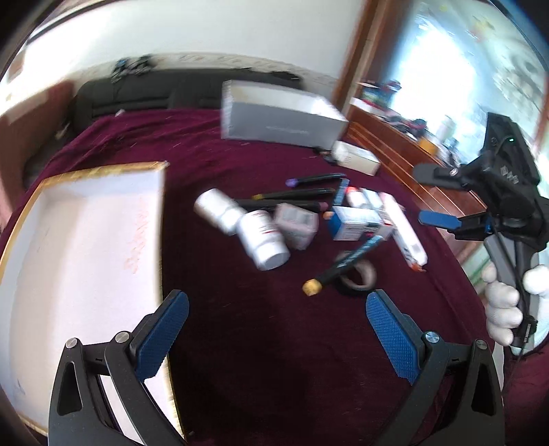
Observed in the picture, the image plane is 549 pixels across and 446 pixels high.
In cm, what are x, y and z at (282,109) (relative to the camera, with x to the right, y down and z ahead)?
(1.5, -26.1, 39.4)

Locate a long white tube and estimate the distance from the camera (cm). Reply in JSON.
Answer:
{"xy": [405, 230], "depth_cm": 29.5}

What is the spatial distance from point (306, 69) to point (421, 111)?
101.1 cm

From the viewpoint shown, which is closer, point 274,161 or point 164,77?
point 274,161

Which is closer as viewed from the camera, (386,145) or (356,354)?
(356,354)

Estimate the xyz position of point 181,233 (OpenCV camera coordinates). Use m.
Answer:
(-0.109, 0.001, 0.227)

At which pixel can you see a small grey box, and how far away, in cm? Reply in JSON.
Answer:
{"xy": [297, 225], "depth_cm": 23.1}

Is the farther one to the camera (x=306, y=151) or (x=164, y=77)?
(x=164, y=77)

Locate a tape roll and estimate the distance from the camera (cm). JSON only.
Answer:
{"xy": [359, 276], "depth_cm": 24.4}

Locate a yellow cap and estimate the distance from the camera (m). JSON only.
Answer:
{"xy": [312, 288], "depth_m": 0.210}

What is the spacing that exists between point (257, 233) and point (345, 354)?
150 mm

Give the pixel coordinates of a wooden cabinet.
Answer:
[412, 161]

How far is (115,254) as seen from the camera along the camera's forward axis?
17.6cm

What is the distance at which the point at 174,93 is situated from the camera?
102.2cm

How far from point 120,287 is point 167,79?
144.6cm

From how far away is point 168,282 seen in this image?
0.182 m

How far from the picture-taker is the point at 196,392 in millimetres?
120

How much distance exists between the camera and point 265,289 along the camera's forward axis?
0.206 metres

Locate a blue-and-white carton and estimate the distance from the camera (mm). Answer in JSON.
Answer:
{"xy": [357, 225], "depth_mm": 273}

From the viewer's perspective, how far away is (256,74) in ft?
3.992

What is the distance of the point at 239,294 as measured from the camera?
0.194m

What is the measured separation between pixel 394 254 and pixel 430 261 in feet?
0.314

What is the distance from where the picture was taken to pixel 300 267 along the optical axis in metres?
0.235
